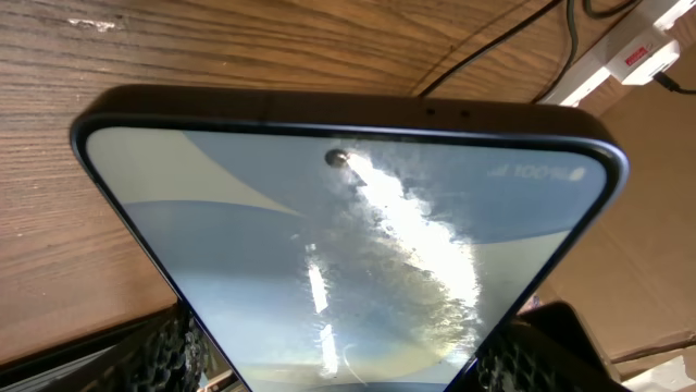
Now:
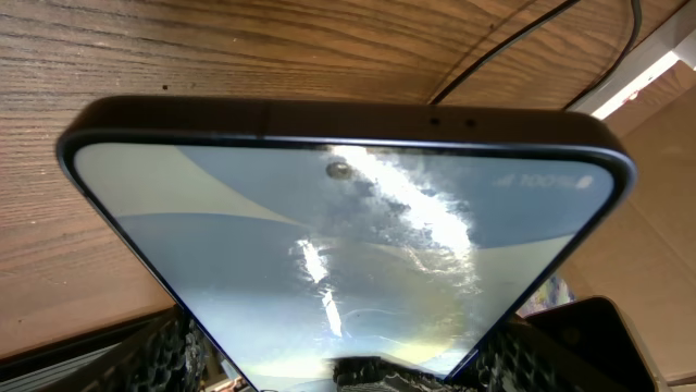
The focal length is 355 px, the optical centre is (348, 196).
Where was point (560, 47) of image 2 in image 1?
[512, 63]
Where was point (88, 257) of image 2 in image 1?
[70, 267]
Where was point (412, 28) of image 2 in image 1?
[382, 50]
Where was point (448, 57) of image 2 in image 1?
[414, 73]
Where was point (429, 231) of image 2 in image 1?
moved
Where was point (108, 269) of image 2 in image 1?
[88, 278]
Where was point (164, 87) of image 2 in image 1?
hidden
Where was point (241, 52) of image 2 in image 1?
[230, 74]
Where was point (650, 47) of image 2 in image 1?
[587, 62]
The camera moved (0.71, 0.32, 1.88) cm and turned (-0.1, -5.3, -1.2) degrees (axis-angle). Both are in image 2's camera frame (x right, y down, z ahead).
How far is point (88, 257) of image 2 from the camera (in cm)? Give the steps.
Same point in image 1: (70, 267)
Lens distortion: small
With the camera's turn undone = (70, 267) rotated by (0.1, 5.3, 1.2) degrees = (118, 257)
Parallax in x = 118 − 88 = 30 px
Pixels from centre = 118 − 348 = -230 px
Depth = (focal length × move right − pixels from centre × move ahead) / parallax = (355 × 0.71 − (-230) × 1.88) / 30 = (252.05 − (-432.4)) / 30 = 684.45 / 30 = 22.8 cm
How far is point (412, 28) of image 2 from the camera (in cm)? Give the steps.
Same point in image 1: (382, 50)
Lens distortion: small
With the camera's turn undone = (382, 50) rotated by (0.1, 5.3, 1.2) degrees = (419, 48)
Parallax in y = 48 − 28 = 20 px
Pixels from centre = 48 − 196 = -148 px
Depth = (focal length × move down − pixels from centre × move ahead) / parallax = (355 × 0.32 − (-148) × 1.88) / 20 = (113.6 − (-278.24)) / 20 = 391.84 / 20 = 19.6 cm
